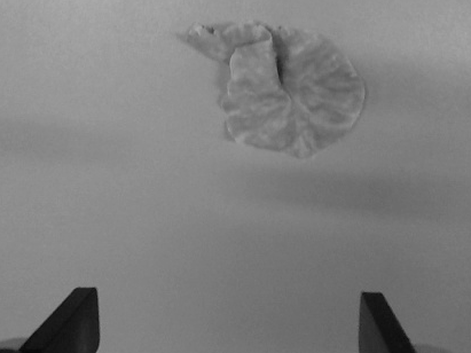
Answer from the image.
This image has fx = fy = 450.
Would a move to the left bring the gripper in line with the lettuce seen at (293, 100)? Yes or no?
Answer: No
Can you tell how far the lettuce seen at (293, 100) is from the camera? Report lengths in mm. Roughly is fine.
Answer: 369 millimetres or so.
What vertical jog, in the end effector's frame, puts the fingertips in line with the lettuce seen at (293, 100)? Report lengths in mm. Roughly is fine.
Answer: I'd say 82 millimetres up.
